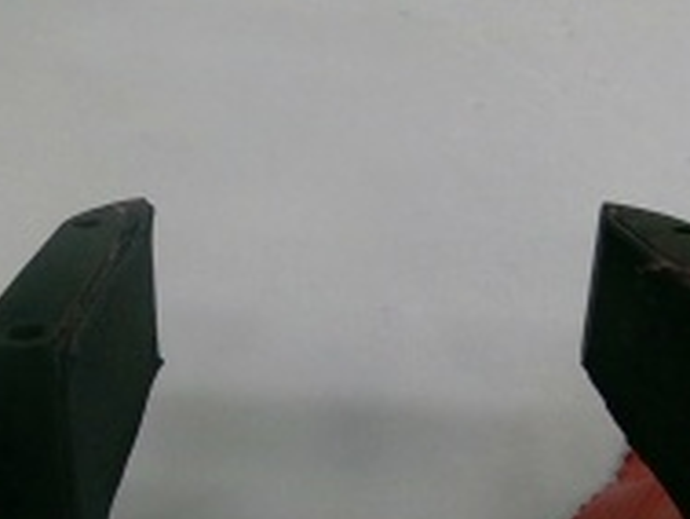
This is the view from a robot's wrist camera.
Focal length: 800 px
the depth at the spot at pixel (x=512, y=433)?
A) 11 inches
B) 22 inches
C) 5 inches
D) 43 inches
C
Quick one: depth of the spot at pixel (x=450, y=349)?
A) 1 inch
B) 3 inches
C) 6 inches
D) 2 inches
C
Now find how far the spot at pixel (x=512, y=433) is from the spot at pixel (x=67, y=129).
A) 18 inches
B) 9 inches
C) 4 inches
C
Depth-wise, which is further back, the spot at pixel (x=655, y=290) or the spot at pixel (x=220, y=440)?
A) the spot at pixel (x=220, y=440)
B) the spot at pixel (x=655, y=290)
A
